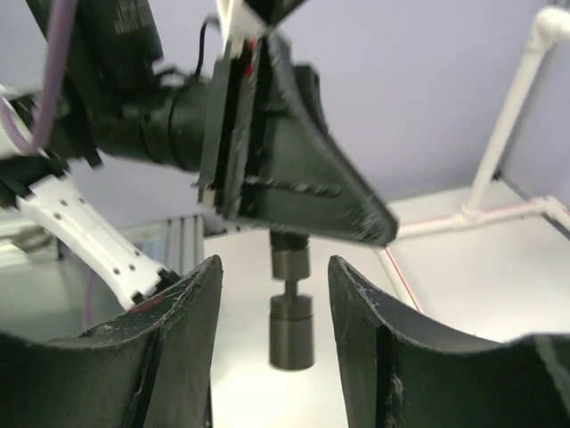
Can you measure the surface at 454,346 to the surface at 495,277? Reply in plain English. Answer: About 66.4 centimeters.
Which of these two is further from the camera: the surface at 254,84, the surface at 495,277? Reply in plain English. Answer: Probably the surface at 495,277.
Which of the two, the surface at 438,218 or the surface at 508,300, is further from the camera? Reply in plain English. Answer: The surface at 438,218 is the more distant one.
Tell me the distance between the camera and the surface at 513,103. Reply in plain English. Answer: Depth: 53.1 centimeters.
Does the surface at 425,110 or the surface at 454,346 sit farther from the camera? Reply in plain English. Answer: The surface at 425,110 is farther.
